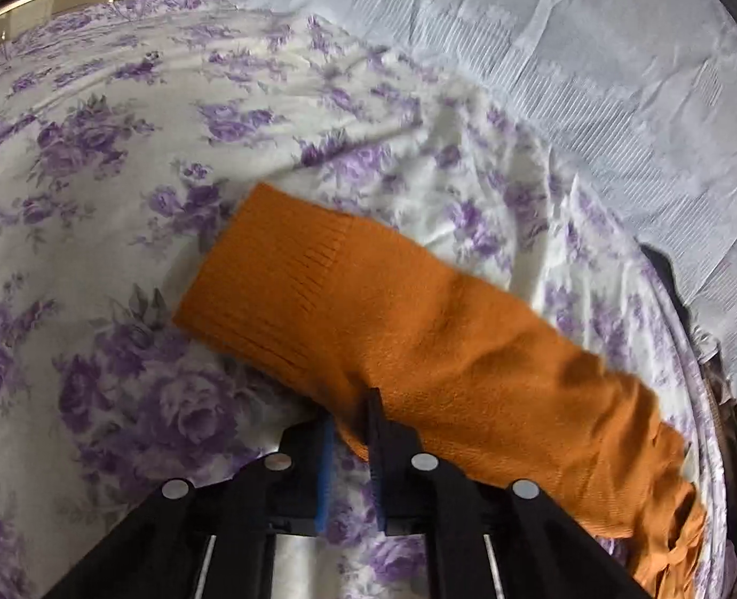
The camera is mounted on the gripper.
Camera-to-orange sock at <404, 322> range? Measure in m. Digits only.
0.124

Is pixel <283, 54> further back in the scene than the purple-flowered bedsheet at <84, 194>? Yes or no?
Yes

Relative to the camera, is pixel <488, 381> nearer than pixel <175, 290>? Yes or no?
No

